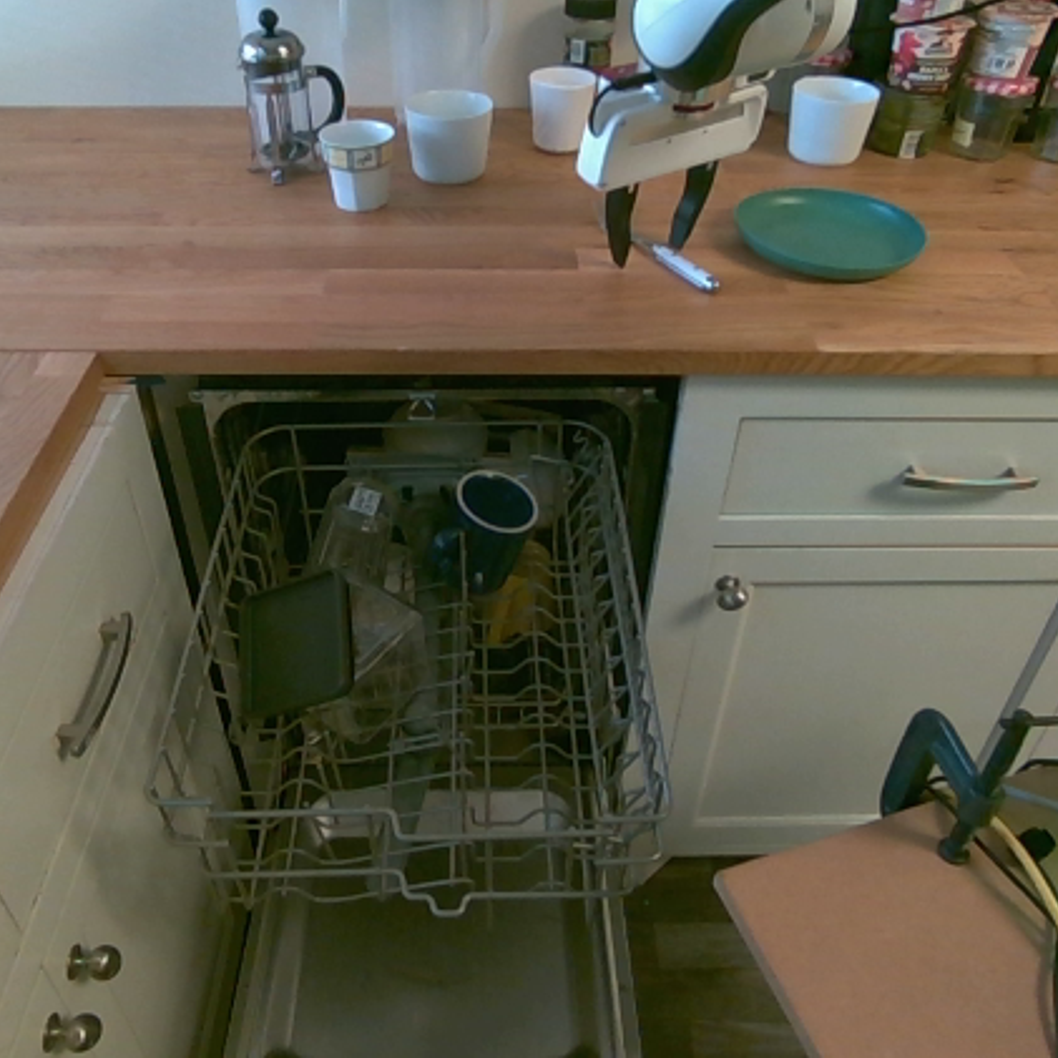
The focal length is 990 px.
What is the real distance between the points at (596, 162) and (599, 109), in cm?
4.5
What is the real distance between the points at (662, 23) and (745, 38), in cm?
5.9
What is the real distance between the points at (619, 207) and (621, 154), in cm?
6.3
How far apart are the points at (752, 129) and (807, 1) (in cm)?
23.1
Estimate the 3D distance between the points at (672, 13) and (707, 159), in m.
0.258
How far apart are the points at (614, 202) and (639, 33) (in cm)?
21.5
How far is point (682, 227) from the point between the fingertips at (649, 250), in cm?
4.2
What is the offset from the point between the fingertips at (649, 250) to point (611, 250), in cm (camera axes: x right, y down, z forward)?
-4.2, 0.6, -2.7
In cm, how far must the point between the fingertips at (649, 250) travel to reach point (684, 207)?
5.4
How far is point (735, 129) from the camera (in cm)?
93.3
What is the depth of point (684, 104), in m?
0.867
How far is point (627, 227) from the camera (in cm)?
94.5
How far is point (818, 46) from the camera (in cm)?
75.1
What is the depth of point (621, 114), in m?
0.844
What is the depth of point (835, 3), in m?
0.730
